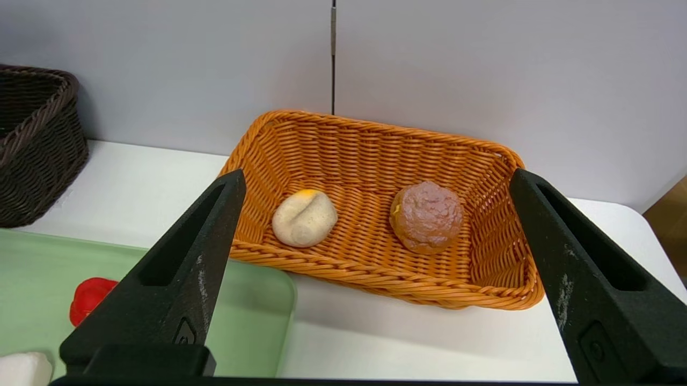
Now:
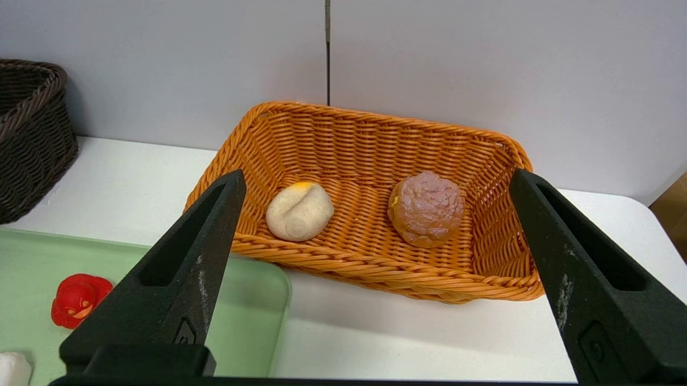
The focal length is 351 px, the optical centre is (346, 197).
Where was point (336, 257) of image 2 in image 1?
[340, 267]
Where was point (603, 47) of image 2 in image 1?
[600, 64]
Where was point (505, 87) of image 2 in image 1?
[505, 100]
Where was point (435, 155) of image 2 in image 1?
[436, 164]
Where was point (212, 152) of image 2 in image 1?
[220, 158]
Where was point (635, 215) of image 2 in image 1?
[629, 223]
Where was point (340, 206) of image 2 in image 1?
[343, 212]
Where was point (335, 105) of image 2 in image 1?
[339, 115]
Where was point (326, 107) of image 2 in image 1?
[331, 116]
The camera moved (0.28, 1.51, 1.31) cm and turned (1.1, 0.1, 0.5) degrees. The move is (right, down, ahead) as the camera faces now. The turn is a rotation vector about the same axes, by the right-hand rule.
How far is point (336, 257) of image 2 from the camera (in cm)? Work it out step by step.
Same point in image 1: (340, 267)
Lens distortion: small
With the camera's turn undone = (340, 267) rotated by (-1.1, -0.1, -0.5) degrees = (340, 274)
Parallax in y = 274 - 257 = 17 px
Pixels from centre = 274 - 197 = 77 px
Depth = (focal length * move down - pixels from centre * move ahead) / parallax = (351 * 1.51 - 77 * 1.31) / 17 = (530.01 - 100.87) / 17 = 429.14 / 17 = 25.2 cm
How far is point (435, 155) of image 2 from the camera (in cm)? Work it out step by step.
Same point in image 1: (436, 164)
Lens distortion: small
With the camera's turn undone = (436, 164) rotated by (-1.1, -0.1, -0.5) degrees = (435, 170)
Parallax in y = 170 - 155 = 15 px
Pixels from centre = 170 - 197 = -27 px
Depth = (focal length * move down - pixels from centre * move ahead) / parallax = (351 * 1.51 - (-27) * 1.31) / 15 = (530.01 - (-35.37)) / 15 = 565.38 / 15 = 37.7 cm
